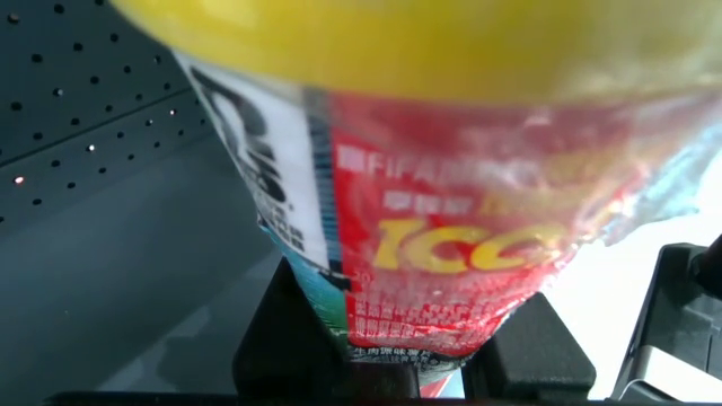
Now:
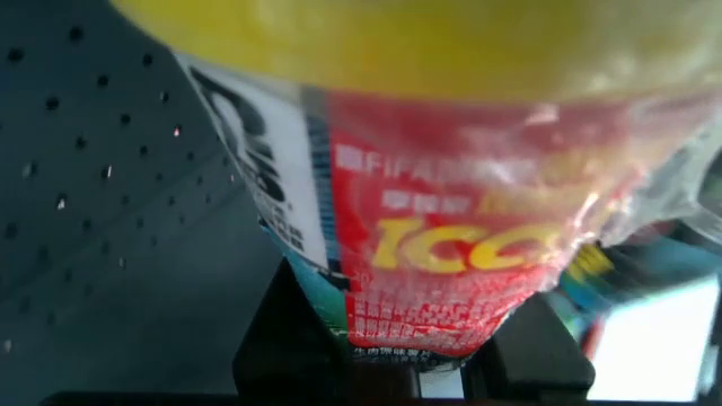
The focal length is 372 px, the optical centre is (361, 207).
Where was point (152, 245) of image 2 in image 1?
[128, 156]
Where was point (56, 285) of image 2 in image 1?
[46, 165]
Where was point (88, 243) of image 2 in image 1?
[75, 135]
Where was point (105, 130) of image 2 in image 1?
[98, 42]
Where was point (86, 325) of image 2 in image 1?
[65, 212]
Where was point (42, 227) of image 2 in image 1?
[40, 109]
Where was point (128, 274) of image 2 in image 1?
[105, 175]
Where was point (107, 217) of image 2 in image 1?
[93, 117]
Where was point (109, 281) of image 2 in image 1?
[89, 177]
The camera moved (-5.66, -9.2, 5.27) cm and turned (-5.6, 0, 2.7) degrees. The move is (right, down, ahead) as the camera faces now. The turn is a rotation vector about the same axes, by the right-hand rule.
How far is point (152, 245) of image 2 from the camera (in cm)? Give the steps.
Same point in image 1: (128, 156)
Lens distortion: small
With the camera's turn undone = (128, 156) rotated by (5.6, 0, -2.7) degrees = (121, 130)
Parallax in y = 130 - 245 = -115 px
Pixels from centre = 130 - 207 = -77 px
Depth = (focal length * move down - pixels from centre * move ahead) / parallax = (372 * (-9.2) - (-77) * 5.27) / (-115) = (-3422.4 - (-405.79)) / (-115) = -3016.61 / (-115) = 26.2 cm
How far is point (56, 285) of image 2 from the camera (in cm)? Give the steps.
Same point in image 1: (46, 165)
Lens distortion: small
With the camera's turn undone = (46, 165) rotated by (5.6, 0, -2.7) degrees = (39, 143)
Parallax in y = 143 - 285 = -142 px
Pixels from centre = 143 - 207 = -64 px
Depth = (focal length * move down - pixels from centre * move ahead) / parallax = (372 * (-9.2) - (-64) * 5.27) / (-142) = (-3422.4 - (-337.28)) / (-142) = -3085.12 / (-142) = 21.7 cm
